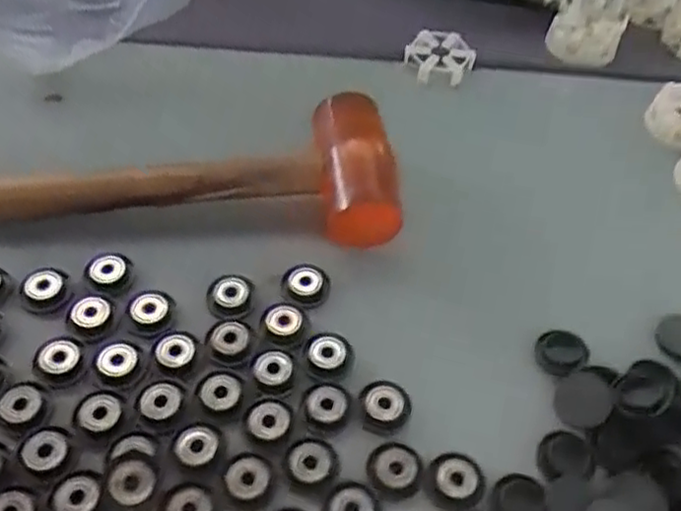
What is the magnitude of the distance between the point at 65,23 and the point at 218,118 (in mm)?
161

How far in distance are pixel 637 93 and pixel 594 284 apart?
0.830 ft

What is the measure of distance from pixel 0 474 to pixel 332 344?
0.649 feet

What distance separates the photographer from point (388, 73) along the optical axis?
632 mm

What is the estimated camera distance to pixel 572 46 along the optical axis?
656mm

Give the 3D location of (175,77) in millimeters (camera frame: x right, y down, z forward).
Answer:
(-149, -161, 635)

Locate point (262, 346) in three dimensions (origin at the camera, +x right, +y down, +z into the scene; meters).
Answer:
(-0.048, 0.056, 0.434)

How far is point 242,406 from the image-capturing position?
410 mm

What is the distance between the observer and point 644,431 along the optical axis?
0.400 metres

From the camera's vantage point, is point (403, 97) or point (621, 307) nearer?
point (403, 97)

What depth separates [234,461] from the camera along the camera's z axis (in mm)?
391

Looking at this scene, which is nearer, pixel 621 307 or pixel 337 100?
pixel 337 100

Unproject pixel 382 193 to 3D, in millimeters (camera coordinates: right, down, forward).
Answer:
(29, -42, 480)

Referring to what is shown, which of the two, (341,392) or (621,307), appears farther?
(621,307)

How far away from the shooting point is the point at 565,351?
0.444 metres

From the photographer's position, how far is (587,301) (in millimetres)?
818

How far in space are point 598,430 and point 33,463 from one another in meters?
0.321

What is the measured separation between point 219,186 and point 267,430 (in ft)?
0.578

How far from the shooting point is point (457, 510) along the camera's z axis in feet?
1.249

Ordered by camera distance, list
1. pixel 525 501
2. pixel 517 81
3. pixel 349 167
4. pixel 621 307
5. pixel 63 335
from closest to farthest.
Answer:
pixel 525 501 → pixel 63 335 → pixel 349 167 → pixel 517 81 → pixel 621 307

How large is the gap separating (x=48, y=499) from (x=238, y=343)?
0.133m

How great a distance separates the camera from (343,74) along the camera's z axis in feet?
1.939

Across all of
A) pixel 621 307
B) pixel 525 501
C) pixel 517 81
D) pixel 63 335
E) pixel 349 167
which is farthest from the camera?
pixel 621 307
